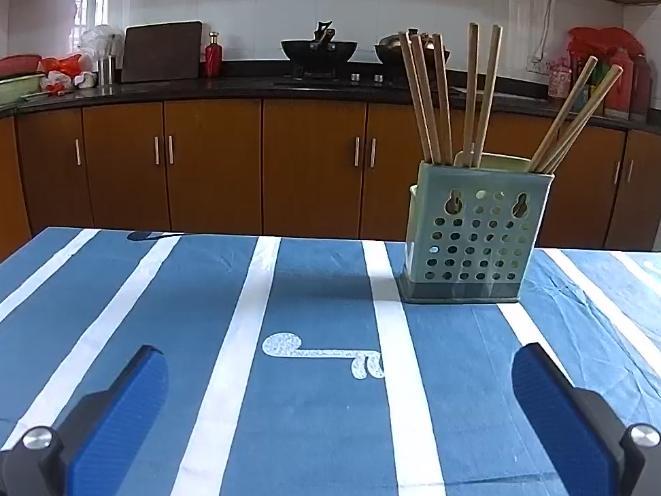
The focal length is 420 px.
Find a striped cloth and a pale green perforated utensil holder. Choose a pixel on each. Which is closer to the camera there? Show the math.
Striped cloth: pixel (341, 486), depth: about 21.4 cm
Pale green perforated utensil holder: pixel (473, 222), depth: about 38.3 cm
Depths: 21.4 < 38.3
Closer: striped cloth
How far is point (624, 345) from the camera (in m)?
0.341
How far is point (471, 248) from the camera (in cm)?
39.4
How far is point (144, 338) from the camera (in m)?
0.328
